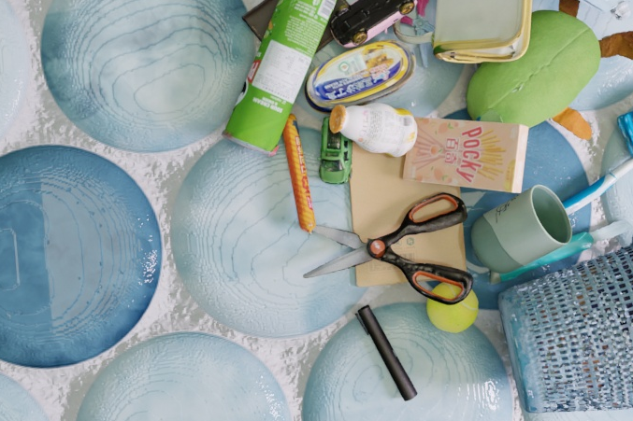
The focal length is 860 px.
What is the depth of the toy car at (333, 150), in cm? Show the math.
Opposite edges: (328, 116), (324, 182)
Actual size across the view ~ 8.5 cm
Size in pixels = sqrt((328 - 324)**2 + (182 - 116)**2) = 66 px
Distance = focal length * actual size / size in pixels = 860 * 8.5 / 66 = 110.8 cm
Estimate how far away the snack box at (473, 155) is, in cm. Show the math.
Opposite edges: (404, 157), (524, 169)
Actual size across the view ~ 15.1 cm
Size in pixels = sqrt((524 - 404)**2 + (169 - 157)**2) = 121 px
Distance = focal length * actual size / size in pixels = 860 * 15.1 / 121 = 107.3 cm
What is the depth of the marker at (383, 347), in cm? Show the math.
Opposite edges: (361, 307), (412, 399)
Actual size across the view ~ 13.5 cm
Size in pixels = sqrt((412 - 361)**2 + (399 - 307)**2) = 105 px
Distance = focal length * actual size / size in pixels = 860 * 13.5 / 105 = 110.6 cm
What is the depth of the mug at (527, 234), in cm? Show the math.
Opposite edges: (474, 254), (564, 207)
Actual size across the view ~ 13.0 cm
Size in pixels = sqrt((564 - 474)**2 + (254 - 207)**2) = 102 px
Distance = focal length * actual size / size in pixels = 860 * 13.0 / 102 = 109.6 cm
